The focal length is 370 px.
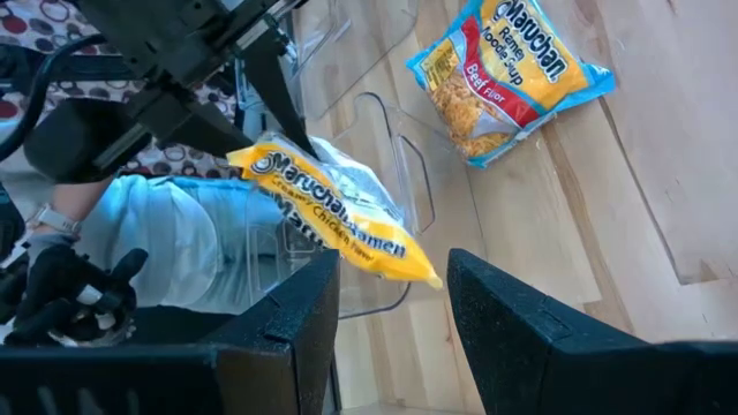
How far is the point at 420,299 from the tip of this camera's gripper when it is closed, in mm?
277

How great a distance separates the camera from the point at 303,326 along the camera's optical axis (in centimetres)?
6.3

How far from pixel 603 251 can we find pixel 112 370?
28.6 cm

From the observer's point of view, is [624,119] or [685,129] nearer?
[685,129]

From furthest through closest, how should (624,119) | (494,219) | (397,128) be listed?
(397,128) > (494,219) > (624,119)

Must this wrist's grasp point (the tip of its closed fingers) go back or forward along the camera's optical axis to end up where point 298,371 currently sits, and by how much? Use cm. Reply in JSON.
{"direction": "back", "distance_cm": 5.0}

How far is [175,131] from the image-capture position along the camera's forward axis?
19.1 cm

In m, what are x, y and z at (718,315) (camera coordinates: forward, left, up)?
(0.206, -0.196, -0.060)

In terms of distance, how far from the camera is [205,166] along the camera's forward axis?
9.487ft

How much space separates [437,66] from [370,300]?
0.258m

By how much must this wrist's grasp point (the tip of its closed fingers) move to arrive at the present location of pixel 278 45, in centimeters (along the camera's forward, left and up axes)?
(8.2, 5.5, 10.1)

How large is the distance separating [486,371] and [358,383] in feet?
1.271

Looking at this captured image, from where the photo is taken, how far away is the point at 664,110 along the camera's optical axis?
23.4 centimetres

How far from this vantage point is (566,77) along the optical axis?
25.4 cm

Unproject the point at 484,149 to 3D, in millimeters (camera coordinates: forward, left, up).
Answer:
(296, -94, 46)

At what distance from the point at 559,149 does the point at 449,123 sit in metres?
0.088

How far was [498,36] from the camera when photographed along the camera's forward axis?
0.965 feet

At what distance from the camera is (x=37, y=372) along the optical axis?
0.110ft

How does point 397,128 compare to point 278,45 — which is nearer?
point 278,45

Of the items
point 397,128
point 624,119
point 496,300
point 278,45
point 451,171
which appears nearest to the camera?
point 496,300

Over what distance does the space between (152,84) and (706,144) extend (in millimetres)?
310

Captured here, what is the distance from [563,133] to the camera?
0.921 ft

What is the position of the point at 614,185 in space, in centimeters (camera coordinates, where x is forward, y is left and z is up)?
(25.1, -16.8, 1.5)

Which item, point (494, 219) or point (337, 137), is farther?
point (337, 137)

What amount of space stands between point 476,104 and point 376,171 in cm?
17.0

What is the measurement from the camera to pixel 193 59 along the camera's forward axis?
0.182 meters

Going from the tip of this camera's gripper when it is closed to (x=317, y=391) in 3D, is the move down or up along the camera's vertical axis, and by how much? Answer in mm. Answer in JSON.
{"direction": "down", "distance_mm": 19}
